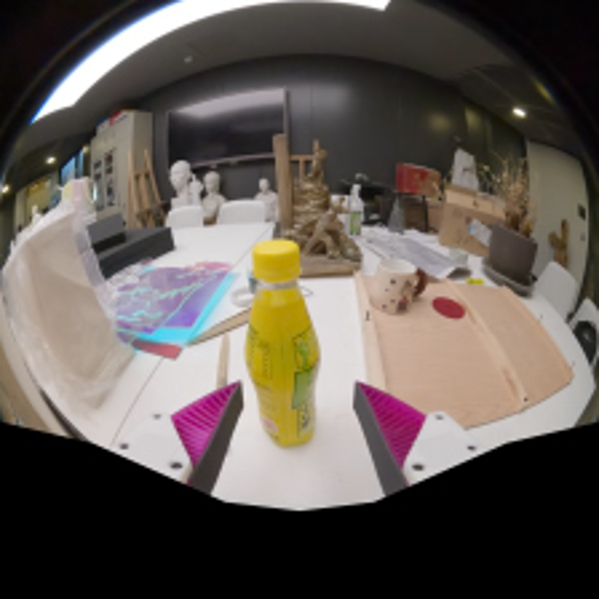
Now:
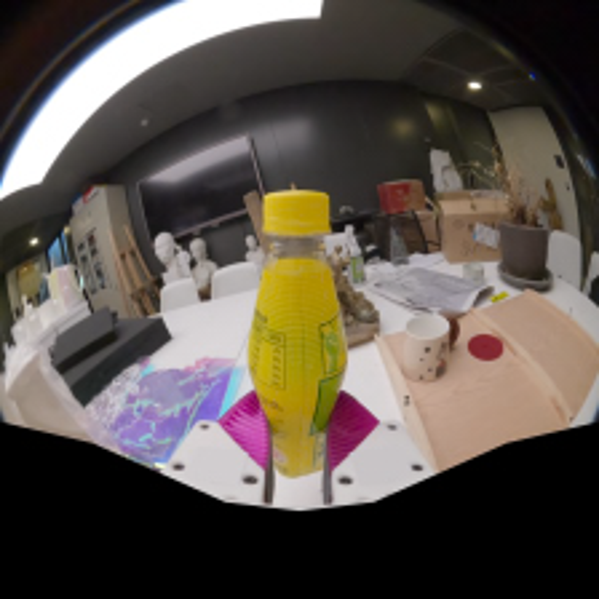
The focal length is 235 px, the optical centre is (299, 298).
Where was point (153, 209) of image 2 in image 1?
[176, 139]
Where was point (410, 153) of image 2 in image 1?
[437, 146]
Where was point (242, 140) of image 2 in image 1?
[278, 92]
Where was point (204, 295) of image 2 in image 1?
[209, 222]
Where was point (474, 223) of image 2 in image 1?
[472, 218]
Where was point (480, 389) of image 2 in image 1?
[434, 332]
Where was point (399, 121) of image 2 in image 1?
[436, 116]
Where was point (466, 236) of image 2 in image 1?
[462, 227]
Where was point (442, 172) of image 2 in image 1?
[462, 172]
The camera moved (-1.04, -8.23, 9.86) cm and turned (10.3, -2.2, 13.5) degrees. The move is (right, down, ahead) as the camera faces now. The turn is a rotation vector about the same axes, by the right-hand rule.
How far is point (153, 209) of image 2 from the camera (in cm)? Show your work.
In image 1: (176, 139)
Lens distortion: too large to triangulate
Depth: about 222.0 cm
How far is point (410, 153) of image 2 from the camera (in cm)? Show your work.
In image 1: (437, 146)
Lens distortion: too large to triangulate
Depth: about 214.0 cm
